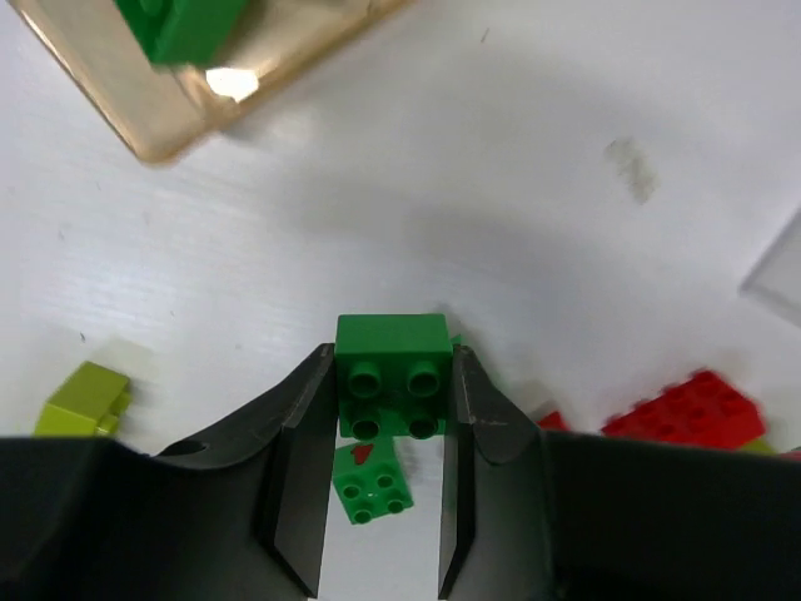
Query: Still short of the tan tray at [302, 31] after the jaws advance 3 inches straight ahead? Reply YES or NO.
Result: YES
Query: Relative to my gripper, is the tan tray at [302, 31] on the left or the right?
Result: left
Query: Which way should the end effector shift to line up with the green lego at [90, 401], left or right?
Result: left
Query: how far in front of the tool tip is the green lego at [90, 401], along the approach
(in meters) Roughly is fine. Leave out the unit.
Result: 0.01
